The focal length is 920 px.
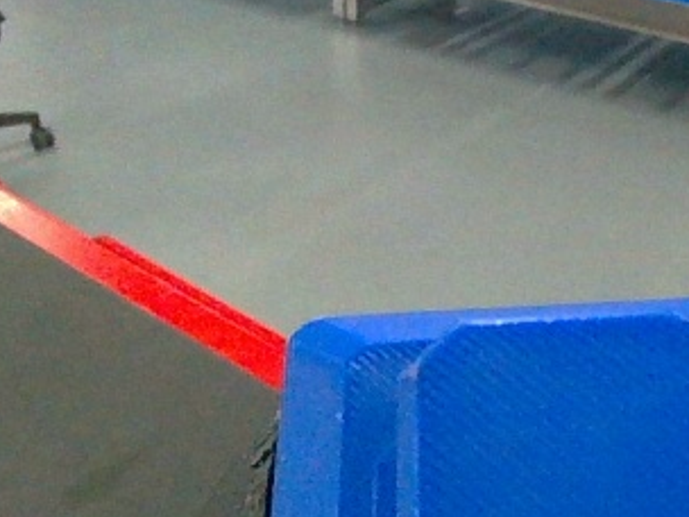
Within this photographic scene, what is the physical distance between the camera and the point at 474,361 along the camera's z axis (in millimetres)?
73

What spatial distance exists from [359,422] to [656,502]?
0.92 inches

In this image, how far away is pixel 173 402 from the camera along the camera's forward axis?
51.6cm

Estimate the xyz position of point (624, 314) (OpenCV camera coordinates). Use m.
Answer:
(0.023, 0.005, 0.074)

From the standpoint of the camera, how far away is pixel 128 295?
607 millimetres

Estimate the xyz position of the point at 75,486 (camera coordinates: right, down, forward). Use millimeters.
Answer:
(-129, 110, 467)

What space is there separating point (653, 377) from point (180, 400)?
0.47 meters

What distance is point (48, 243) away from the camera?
0.66m

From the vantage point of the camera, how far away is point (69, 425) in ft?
1.66

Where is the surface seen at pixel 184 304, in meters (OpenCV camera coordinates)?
(-0.099, 0.029, 0.595)

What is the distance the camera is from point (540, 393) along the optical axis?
71 millimetres

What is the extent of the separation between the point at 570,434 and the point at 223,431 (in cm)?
44.0

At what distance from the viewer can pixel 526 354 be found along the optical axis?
7.3cm

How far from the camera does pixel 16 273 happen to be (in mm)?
632

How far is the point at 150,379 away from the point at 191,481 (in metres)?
0.09

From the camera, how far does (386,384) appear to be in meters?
0.07
